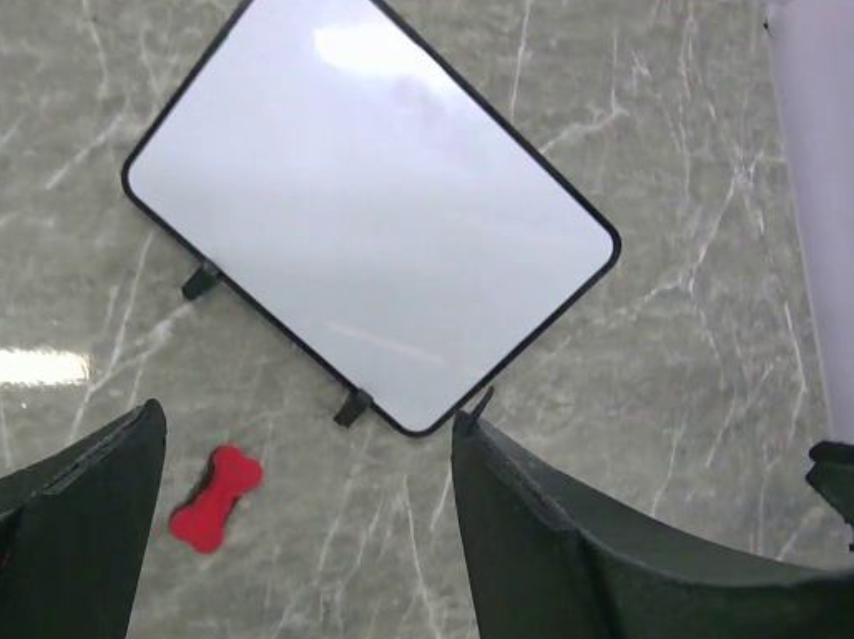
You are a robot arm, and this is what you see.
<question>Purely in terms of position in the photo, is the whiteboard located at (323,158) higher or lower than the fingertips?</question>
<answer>Higher.</answer>
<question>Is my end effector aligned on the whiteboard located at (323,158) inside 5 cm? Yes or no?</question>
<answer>No.</answer>
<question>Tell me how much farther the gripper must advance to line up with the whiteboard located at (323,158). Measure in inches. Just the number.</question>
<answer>11.6</answer>
